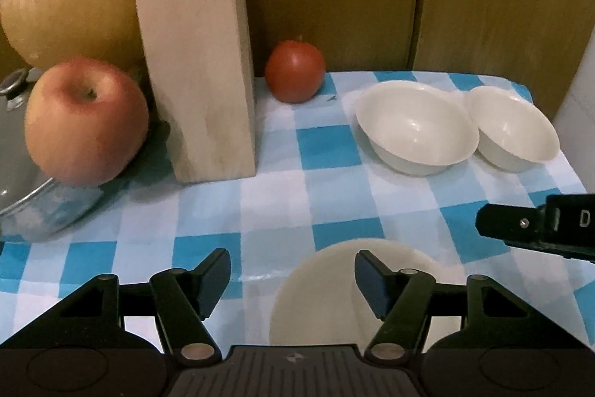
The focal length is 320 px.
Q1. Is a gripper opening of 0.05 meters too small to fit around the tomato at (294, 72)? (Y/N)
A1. Y

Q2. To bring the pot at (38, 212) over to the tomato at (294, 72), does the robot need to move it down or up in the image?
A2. up

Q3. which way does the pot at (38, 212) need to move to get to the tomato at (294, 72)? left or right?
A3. right

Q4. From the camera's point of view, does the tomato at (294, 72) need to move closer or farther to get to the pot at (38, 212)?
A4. closer

